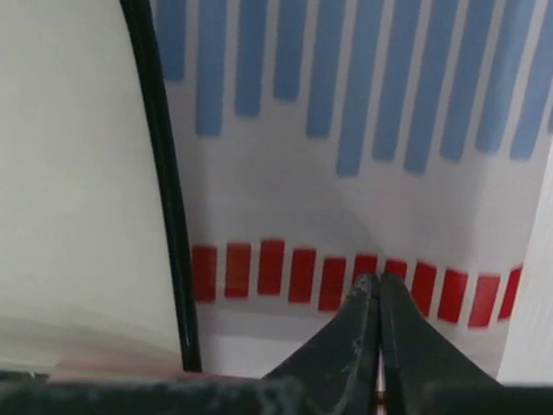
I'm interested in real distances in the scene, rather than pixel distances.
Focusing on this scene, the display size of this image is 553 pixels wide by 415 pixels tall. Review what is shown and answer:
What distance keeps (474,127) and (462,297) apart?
4.6 centimetres

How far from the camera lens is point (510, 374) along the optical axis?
0.560 feet

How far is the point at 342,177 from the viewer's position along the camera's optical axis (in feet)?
0.441

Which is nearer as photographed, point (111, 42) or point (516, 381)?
point (111, 42)

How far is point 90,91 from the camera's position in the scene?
110 millimetres

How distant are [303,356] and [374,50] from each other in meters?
0.067

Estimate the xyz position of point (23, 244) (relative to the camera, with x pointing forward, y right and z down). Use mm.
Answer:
(131, -52, 8)

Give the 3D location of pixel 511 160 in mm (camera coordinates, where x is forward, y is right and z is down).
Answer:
(122, 53, -11)

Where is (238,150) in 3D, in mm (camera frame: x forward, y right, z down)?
(136, -8, -13)

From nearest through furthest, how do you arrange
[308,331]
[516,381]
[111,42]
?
[111,42]
[308,331]
[516,381]

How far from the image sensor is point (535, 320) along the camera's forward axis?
162 millimetres

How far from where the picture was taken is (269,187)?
0.139 meters

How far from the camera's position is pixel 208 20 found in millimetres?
124

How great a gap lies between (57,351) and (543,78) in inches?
5.03

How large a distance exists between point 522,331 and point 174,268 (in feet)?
0.345

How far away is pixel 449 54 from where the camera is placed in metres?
0.117

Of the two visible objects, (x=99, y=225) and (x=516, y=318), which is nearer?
(x=99, y=225)

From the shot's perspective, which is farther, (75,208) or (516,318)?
(516,318)

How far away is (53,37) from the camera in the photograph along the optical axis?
0.106 metres

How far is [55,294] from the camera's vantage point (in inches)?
5.39

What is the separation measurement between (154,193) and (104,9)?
0.036 metres

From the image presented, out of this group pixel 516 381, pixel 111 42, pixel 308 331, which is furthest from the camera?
pixel 516 381

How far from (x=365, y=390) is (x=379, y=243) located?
2.55 inches
